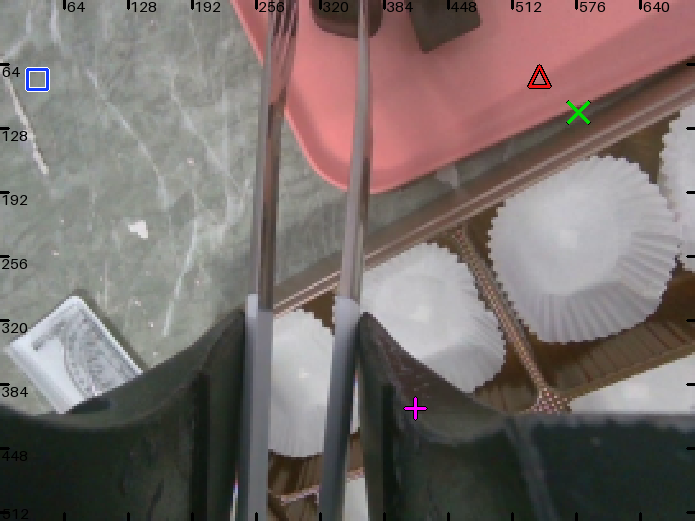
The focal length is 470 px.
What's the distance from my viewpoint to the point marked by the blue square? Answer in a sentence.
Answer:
Looking through the camera, the point marked by the blue square is about 252 mm away.
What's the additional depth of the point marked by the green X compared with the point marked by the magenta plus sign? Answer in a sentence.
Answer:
The distance from the camera to the point marked by the green X exceeds that to the point marked by the magenta plus sign by 144 mm.
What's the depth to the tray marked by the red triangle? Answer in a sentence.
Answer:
The distance between the camera and the tray marked by the red triangle comes out to 217 mm.
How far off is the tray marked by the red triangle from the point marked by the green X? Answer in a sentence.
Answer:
distance from the point marked by the green X to the tray marked by the red triangle is roughly 24 mm
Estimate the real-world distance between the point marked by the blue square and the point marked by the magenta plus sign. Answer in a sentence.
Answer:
The real-world distance between the point marked by the blue square and the point marked by the magenta plus sign is approximately 284 mm.
